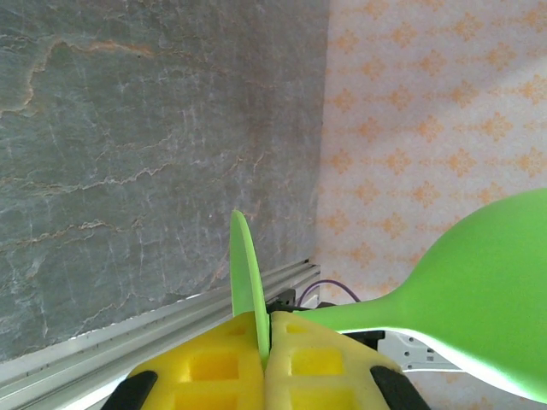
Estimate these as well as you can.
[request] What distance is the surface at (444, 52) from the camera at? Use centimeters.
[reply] About 71.4 centimeters
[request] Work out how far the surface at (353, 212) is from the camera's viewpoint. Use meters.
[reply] About 0.775 meters
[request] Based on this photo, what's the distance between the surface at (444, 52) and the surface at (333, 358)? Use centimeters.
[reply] About 82.2 centimeters
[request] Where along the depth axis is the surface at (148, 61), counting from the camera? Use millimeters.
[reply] About 241 millimeters
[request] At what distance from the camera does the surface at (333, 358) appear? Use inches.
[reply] About 2.8 inches
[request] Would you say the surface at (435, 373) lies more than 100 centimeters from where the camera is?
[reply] Nope
